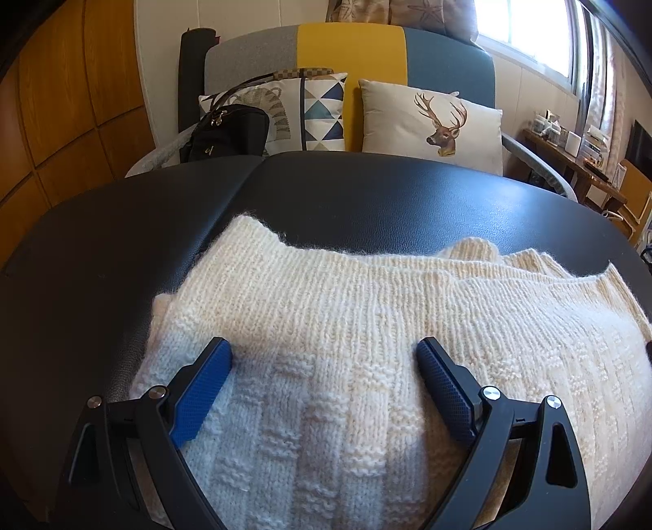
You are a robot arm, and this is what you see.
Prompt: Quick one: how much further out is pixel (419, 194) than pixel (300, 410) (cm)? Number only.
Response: 17

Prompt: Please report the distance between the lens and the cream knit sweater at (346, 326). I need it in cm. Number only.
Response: 13

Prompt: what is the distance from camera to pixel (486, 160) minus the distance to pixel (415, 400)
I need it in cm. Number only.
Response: 54

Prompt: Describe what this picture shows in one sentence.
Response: A two-fingered black gripper reaches over a knitted garment lying on a dark padded surface, with a couch and decorated pillows behind it.

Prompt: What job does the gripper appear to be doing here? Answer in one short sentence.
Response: It seems to be handling or folding a knitted garment on a dark padded surface.

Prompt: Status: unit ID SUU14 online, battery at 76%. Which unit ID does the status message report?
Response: Unit ID SUU14

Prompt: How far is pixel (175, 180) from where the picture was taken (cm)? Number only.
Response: 34

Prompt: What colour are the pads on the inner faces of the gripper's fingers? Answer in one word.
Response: Blue

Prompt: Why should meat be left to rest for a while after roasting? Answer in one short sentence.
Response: Resting helps the meat keep its juices when it is cut.

